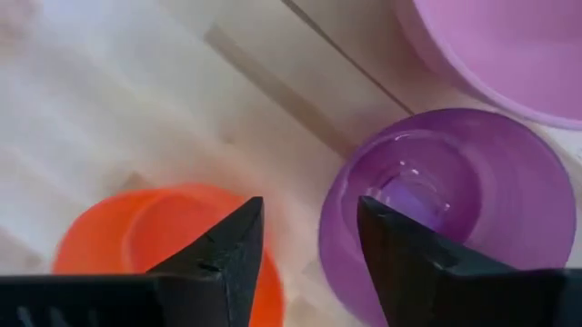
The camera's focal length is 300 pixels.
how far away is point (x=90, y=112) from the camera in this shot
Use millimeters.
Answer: 179 millimeters.
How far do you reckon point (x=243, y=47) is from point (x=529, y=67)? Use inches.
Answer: Close to 6.2 inches.
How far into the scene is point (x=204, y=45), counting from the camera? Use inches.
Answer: 6.6 inches, roughly.
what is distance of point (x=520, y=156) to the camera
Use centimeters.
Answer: Maybe 16.0 centimeters.
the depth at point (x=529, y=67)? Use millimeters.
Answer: It's roughly 161 millimeters from the lens.
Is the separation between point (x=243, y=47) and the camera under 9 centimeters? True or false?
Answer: False.
